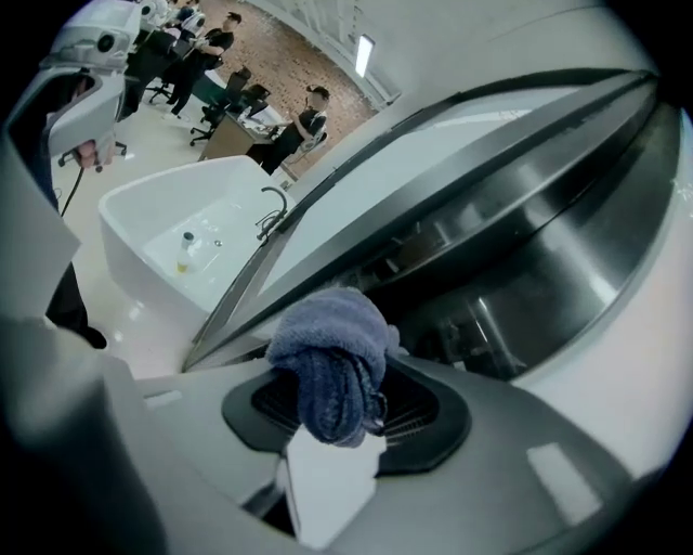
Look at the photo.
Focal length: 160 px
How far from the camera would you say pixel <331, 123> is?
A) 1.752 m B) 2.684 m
B) 2.684 m
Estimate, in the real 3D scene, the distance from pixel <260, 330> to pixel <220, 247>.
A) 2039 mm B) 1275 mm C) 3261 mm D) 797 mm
B) 1275 mm
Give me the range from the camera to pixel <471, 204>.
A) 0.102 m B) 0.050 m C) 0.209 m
A) 0.102 m
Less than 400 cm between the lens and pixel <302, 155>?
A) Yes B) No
A) Yes
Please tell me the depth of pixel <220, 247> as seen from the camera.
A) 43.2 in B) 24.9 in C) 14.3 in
A) 43.2 in
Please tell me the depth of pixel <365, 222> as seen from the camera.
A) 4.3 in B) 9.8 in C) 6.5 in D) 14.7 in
C) 6.5 in
